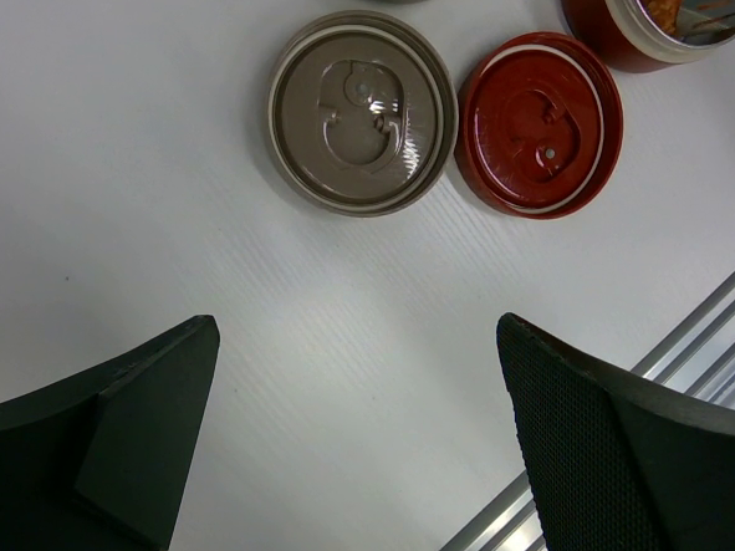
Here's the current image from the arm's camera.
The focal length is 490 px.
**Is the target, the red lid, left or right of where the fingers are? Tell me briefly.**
Right for the red lid.

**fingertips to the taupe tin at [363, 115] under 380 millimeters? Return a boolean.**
true

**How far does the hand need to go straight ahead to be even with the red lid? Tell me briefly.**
192 millimeters in the pointing direction.

